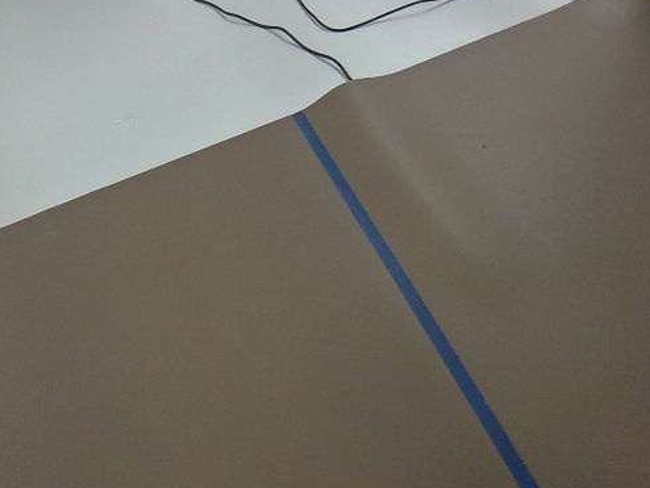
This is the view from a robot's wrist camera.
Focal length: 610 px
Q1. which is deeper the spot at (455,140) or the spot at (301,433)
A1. the spot at (455,140)

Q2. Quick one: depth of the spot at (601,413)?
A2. ~38 cm

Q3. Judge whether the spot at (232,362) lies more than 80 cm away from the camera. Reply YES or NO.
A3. NO

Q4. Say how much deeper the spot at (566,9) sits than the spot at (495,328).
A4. ~17 cm

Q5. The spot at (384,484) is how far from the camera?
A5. ~37 cm

